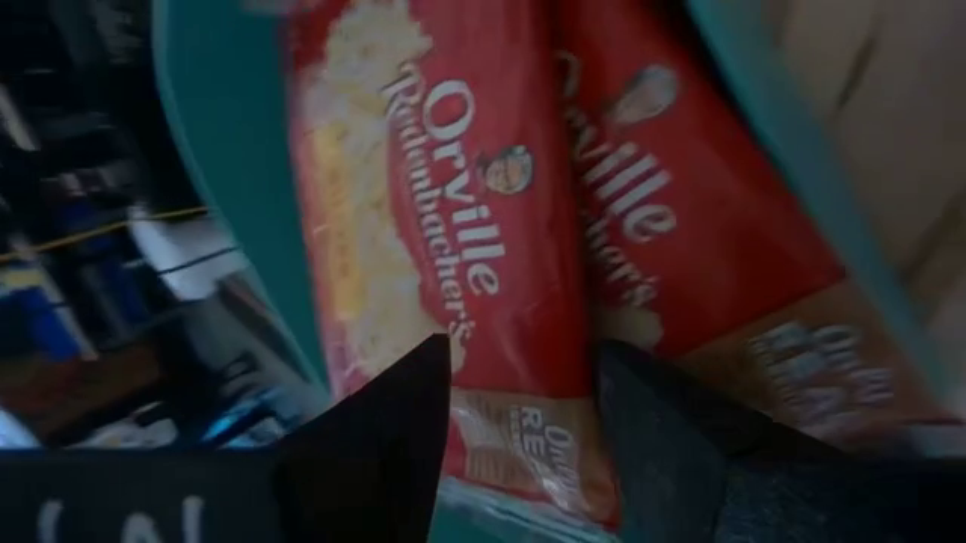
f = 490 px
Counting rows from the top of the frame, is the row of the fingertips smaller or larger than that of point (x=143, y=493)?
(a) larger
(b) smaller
b

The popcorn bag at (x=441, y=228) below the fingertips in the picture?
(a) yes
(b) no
b

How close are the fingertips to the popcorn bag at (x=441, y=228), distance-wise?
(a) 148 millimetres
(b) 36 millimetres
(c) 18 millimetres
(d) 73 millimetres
b

